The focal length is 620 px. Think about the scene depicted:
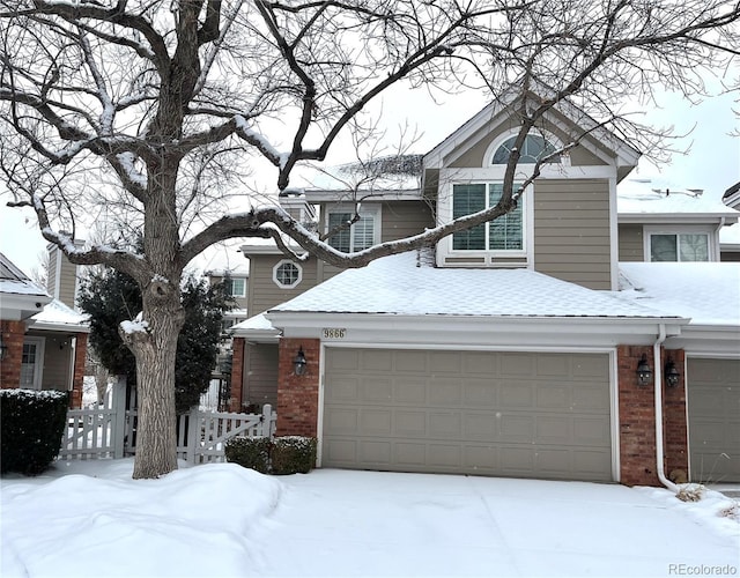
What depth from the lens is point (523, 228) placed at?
12398mm

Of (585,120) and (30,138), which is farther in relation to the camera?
(585,120)

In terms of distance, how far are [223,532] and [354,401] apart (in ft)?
16.9

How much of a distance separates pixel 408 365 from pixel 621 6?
622 centimetres

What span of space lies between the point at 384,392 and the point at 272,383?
7.90 meters

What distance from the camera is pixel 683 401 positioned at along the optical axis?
10484 mm

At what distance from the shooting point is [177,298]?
867 cm

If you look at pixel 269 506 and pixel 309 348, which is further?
pixel 309 348

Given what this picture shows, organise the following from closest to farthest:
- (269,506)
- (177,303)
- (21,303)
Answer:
(269,506) < (177,303) < (21,303)

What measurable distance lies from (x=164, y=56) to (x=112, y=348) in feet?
19.1

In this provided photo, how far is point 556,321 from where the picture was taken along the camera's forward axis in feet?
32.8

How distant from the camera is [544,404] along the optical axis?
10.4 m

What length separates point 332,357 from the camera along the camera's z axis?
10.9 meters

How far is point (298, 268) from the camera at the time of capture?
712 inches

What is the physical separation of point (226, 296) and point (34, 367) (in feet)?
29.8

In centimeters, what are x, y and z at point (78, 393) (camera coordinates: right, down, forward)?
(-873, 313, 1850)

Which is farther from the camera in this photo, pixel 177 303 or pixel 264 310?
pixel 264 310

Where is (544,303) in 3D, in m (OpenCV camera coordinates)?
(2.96, 0.25, 10.52)

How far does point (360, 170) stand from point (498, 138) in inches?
118

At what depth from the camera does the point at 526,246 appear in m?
12.3

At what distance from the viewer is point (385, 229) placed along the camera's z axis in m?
14.3

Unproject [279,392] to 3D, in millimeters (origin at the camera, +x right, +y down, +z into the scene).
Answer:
(-1607, 1832, 10953)

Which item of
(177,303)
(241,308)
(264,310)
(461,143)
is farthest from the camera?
(241,308)
